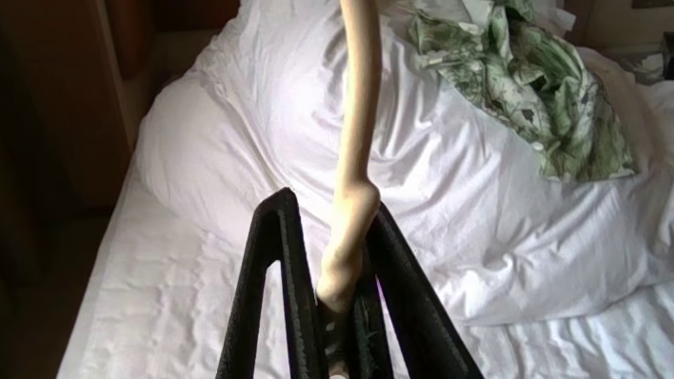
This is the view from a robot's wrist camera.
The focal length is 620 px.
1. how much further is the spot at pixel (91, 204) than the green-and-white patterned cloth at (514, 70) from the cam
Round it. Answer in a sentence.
The range offset of the spot at pixel (91, 204) beyond the green-and-white patterned cloth at (514, 70) is 100cm.
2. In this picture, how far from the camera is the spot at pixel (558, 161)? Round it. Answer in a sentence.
Along the camera's viewing axis, the spot at pixel (558, 161) is 94cm out.
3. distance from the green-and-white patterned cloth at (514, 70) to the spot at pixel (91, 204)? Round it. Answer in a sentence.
The real-world distance between the green-and-white patterned cloth at (514, 70) and the spot at pixel (91, 204) is approximately 148cm.
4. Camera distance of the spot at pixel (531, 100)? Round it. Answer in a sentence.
Looking through the camera, the spot at pixel (531, 100) is about 95cm away.
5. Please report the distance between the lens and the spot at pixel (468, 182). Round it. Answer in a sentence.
The distance from the camera to the spot at pixel (468, 182) is 95cm.
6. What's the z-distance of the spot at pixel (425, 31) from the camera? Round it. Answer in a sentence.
The spot at pixel (425, 31) lies at roughly 102cm from the camera.
